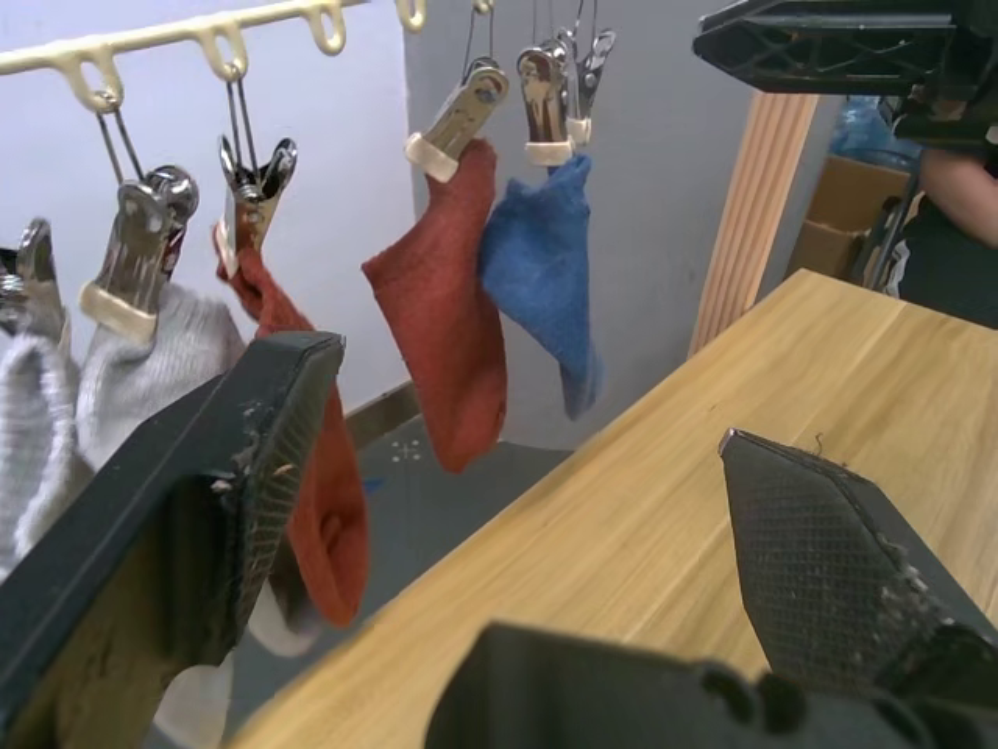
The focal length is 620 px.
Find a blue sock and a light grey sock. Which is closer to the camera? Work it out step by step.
Blue sock: pixel (535, 242), depth ≈ 29.3 cm
Light grey sock: pixel (130, 381), depth ≈ 18.8 cm
Comparison: 18.8 < 29.3
Closer to the camera: light grey sock
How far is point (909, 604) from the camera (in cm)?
6.5
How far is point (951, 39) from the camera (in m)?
0.164
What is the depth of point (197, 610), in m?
0.068
